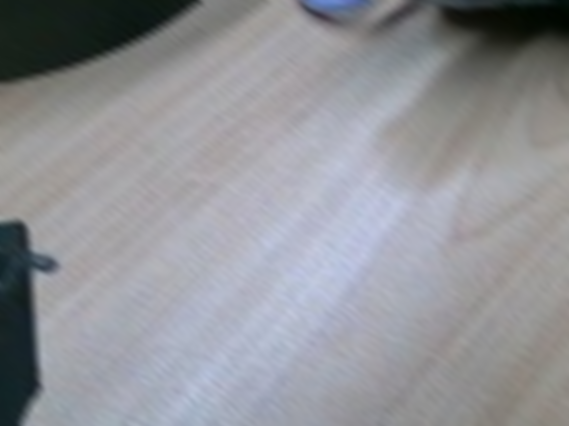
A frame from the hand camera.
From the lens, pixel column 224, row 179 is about eighteen centimetres away.
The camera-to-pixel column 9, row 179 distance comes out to eighteen centimetres.
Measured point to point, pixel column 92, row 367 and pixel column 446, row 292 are seven centimetres apart.
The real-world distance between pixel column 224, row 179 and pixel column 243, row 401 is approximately five centimetres.
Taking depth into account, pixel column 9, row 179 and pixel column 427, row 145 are nine centimetres apart.
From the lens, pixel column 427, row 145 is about eighteen centimetres away.
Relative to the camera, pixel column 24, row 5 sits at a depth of nineteen centimetres.
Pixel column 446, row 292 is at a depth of sixteen centimetres.
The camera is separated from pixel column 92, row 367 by fifteen centimetres.
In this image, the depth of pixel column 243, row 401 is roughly fourteen centimetres.
